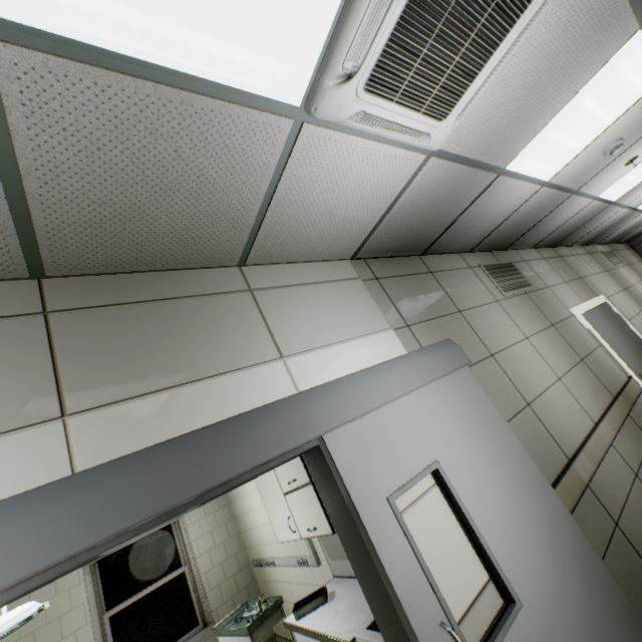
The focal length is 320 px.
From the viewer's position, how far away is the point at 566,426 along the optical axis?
2.81m

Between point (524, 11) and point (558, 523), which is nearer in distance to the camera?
point (524, 11)

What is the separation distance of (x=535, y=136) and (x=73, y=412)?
334 centimetres

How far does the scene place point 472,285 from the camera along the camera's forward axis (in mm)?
3514

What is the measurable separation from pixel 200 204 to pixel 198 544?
5725mm

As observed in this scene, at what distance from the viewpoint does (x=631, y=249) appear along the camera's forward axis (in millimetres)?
9773

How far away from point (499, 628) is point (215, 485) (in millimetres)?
1479

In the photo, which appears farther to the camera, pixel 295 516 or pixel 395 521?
pixel 295 516

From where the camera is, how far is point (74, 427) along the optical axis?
125 cm

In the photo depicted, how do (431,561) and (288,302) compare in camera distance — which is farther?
(288,302)

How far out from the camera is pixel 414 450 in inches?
71.7

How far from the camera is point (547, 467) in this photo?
7.84ft

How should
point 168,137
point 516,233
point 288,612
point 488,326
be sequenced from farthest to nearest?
1. point 288,612
2. point 516,233
3. point 488,326
4. point 168,137

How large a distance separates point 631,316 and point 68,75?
25.8 ft

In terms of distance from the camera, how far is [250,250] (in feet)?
6.59

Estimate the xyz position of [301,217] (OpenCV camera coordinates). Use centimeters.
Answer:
(-12, -63, 195)

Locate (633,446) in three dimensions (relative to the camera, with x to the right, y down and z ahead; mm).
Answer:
(3065, 1235, 3148)

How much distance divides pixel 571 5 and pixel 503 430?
2407mm

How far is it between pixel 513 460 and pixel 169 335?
228 centimetres

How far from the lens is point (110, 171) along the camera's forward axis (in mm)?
1225

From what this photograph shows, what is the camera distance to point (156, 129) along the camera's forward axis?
1.18 m

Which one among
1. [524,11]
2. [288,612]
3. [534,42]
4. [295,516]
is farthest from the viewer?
[288,612]

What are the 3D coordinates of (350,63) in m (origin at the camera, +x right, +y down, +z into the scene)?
(0.11, -1.00, 1.25)
